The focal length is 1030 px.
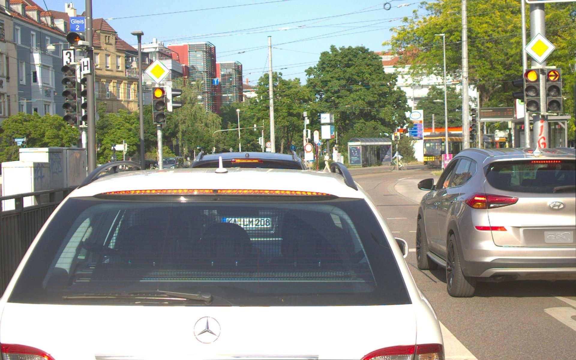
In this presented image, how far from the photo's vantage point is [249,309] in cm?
339

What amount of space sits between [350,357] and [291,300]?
27cm

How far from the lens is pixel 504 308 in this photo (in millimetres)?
10600

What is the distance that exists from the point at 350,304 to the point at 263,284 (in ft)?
1.13

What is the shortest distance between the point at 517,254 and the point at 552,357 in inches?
96.0

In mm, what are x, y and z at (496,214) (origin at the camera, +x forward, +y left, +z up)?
(10495, -2152, -389)

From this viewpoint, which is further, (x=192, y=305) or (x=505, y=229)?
(x=505, y=229)

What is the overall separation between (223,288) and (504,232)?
24.1 ft

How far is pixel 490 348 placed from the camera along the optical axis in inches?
333

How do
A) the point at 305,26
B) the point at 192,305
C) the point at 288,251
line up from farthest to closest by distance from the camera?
the point at 305,26, the point at 288,251, the point at 192,305

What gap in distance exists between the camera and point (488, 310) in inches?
413

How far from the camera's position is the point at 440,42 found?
7106 centimetres

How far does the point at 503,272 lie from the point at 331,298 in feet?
24.2

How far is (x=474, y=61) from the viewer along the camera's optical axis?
217ft

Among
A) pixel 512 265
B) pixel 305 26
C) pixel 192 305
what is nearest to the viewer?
pixel 192 305

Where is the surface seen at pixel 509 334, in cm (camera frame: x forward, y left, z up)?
(907, -197, -139)

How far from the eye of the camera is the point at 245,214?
11.9ft

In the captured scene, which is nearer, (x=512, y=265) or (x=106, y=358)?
(x=106, y=358)

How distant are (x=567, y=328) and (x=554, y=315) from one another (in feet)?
2.16

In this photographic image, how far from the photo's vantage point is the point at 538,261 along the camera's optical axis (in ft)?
34.1

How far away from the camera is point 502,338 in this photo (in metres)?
8.97

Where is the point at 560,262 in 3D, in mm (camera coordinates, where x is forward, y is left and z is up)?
(10373, -2770, -860)
